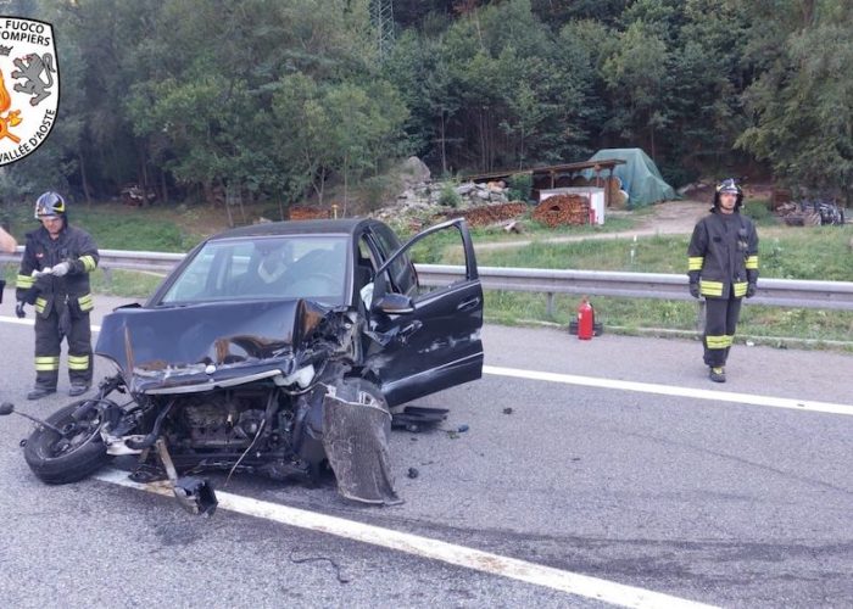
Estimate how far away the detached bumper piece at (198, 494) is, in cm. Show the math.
Edges: (174, 495), (216, 495)
Actual span ≈ 22.0 cm
Span in pixels = 216 − 174 = 42 px
Focal length ≈ 800 px
Distance from the camera = focal length × actual span / span in pixels = 800 × 22.0 / 42 = 419.0 cm
